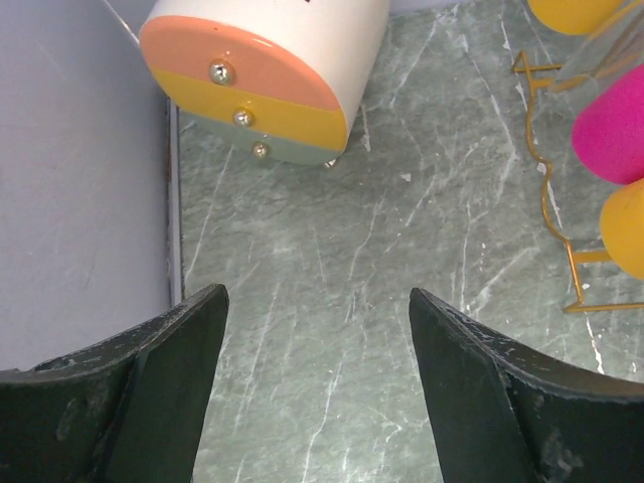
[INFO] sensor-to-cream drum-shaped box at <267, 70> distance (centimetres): 35
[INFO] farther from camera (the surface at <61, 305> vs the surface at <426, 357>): surface at <61, 305>
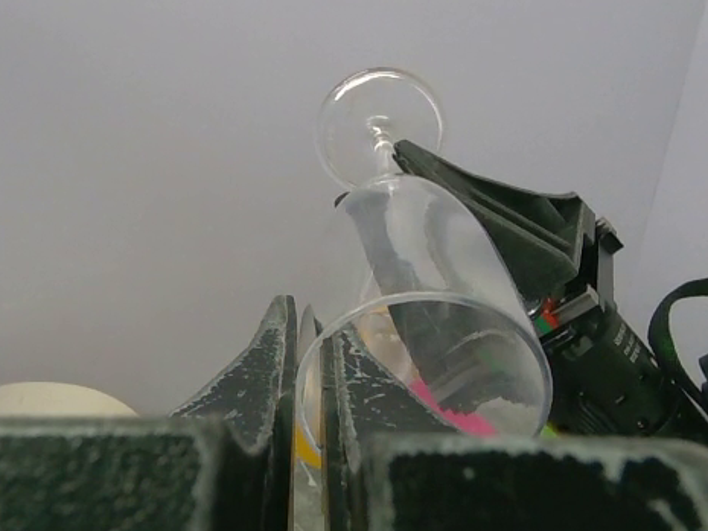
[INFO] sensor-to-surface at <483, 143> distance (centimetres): 80
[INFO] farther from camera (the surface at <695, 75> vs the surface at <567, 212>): surface at <695, 75>
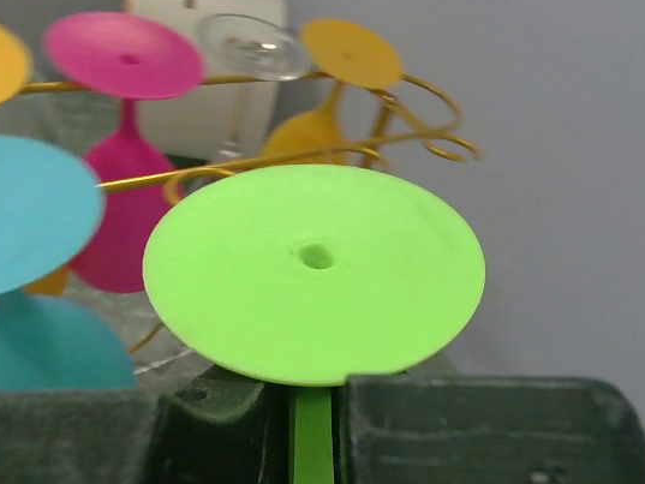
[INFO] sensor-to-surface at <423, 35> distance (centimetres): 51
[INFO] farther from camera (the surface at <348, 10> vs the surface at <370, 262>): surface at <348, 10>
